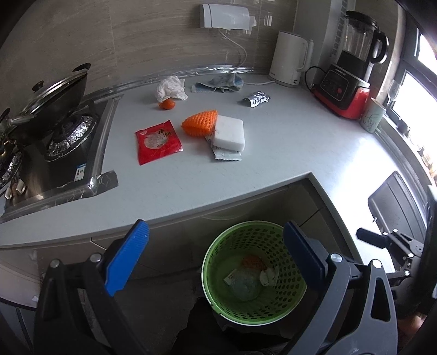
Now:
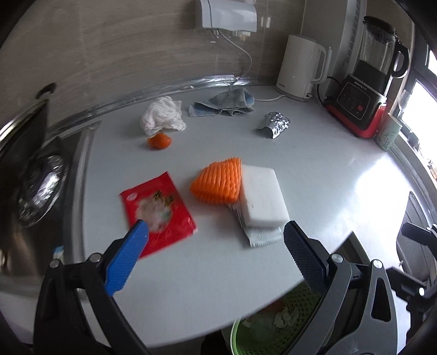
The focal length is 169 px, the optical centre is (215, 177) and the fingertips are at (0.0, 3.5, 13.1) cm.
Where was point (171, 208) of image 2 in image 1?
[168, 137]
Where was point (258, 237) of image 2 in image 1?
[222, 155]
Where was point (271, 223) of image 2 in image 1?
[230, 144]
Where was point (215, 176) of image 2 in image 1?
[196, 116]
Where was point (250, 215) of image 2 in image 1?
[215, 136]
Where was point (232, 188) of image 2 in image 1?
[206, 123]
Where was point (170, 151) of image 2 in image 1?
[173, 111]
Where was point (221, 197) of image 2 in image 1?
[200, 128]
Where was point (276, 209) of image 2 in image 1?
[235, 137]
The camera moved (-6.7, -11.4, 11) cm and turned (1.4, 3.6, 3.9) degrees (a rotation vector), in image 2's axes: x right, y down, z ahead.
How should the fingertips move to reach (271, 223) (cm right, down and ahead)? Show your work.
Same point in image 1: (230, 144)
Lens distortion: small
With the camera's turn undone = (230, 144) rotated by (-1.4, -3.6, -3.9) degrees = (217, 148)
Shift in y = 148 - 223 = -75 px
Pixels from centre = 148 - 177 = -29 px
Depth = (focal length · move down - pixels from centre · move ahead) / shift = (169 · (-11.4) - (-29) · 11) / (-75) = (-1926.6 - (-319)) / (-75) = -1607.6 / (-75) = 21.4 cm
Right of the camera ≈ 7.6 cm
Down from the camera ≈ 6.2 cm
Offset = (right, down, depth) - fingertips = (7.6, 6.2, 21.4) - (0.0, 3.5, 13.1) = (7.6, 2.7, 8.3) cm
Between the fingers? no
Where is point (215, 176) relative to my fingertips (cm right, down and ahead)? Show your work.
Same point in image 1: (196, 116)
Lens distortion: too large to triangulate
Estimated depth ≈ 22.7 cm
Right of the camera = (x - centre x) · depth / focal length = (215 - 215) · 22.7 / 169 = 0.0 cm
Down from the camera = (y - centre y) · depth / focal length = (176 - 177) · 22.7 / 169 = -0.1 cm
Offset = (right, down, depth) - fingertips = (0.0, -0.1, 22.7) - (0.0, 3.5, 13.1) = (0.0, -3.6, 9.6) cm
Between the fingers? no
